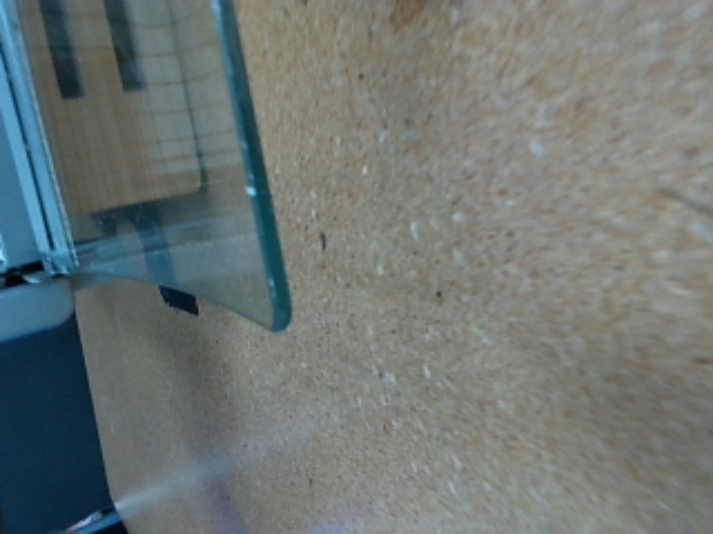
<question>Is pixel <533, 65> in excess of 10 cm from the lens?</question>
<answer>yes</answer>
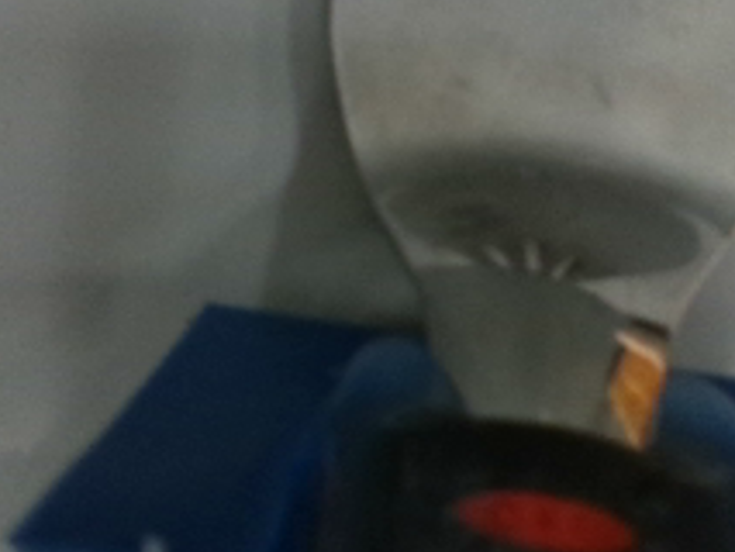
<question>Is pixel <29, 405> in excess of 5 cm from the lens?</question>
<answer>yes</answer>
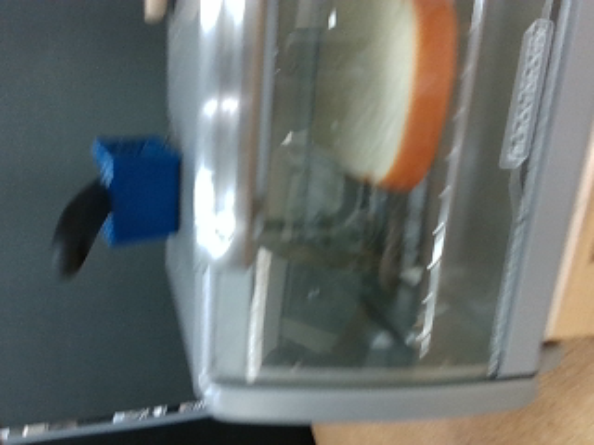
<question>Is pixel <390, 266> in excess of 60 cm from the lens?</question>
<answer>no</answer>
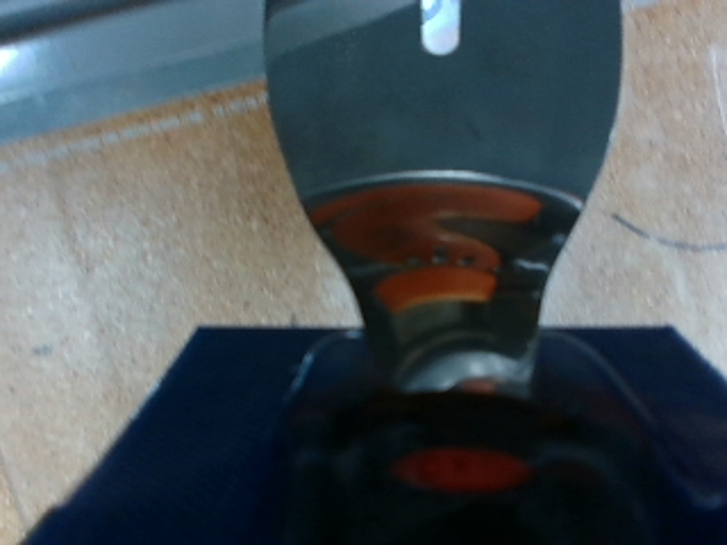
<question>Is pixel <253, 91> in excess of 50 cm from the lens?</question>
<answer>no</answer>
